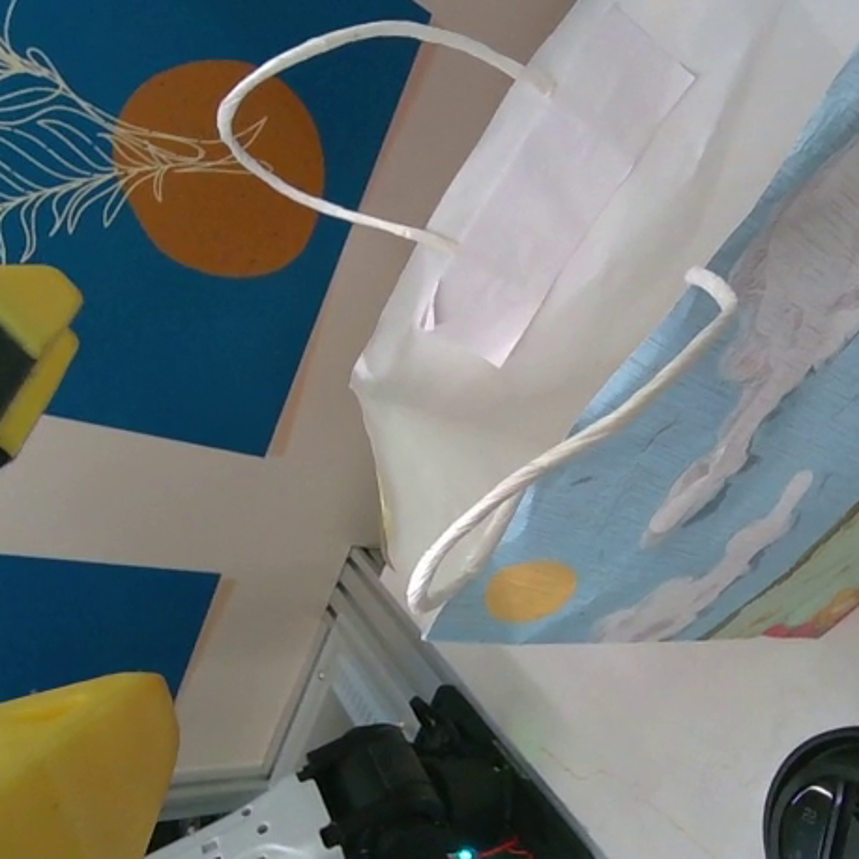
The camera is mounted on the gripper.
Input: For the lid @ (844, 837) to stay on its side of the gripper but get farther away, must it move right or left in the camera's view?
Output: right
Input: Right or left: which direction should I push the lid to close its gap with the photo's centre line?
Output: left
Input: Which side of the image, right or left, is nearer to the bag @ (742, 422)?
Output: right
